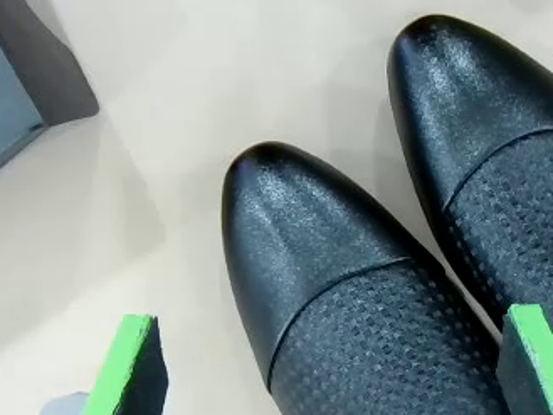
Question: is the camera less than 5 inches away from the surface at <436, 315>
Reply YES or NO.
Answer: NO.

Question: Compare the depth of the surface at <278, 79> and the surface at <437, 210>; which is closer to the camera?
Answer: surface at <437, 210>

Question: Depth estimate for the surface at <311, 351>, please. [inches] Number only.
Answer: 7.9

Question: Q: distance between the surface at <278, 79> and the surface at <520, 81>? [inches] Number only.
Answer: 4.1

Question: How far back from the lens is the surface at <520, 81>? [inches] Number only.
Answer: 8.0

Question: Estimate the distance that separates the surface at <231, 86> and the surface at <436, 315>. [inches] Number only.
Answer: 5.4

